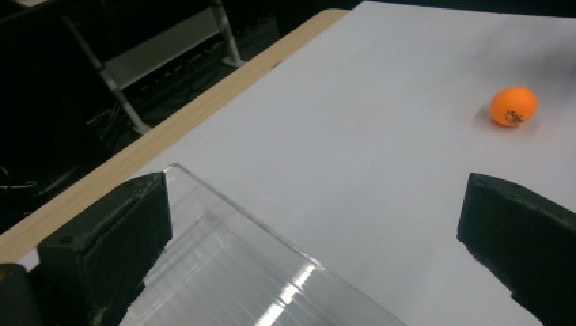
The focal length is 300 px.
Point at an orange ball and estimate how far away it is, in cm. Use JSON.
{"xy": [515, 101], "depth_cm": 29.5}
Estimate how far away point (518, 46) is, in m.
0.413
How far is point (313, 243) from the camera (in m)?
0.272
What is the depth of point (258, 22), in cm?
232.8
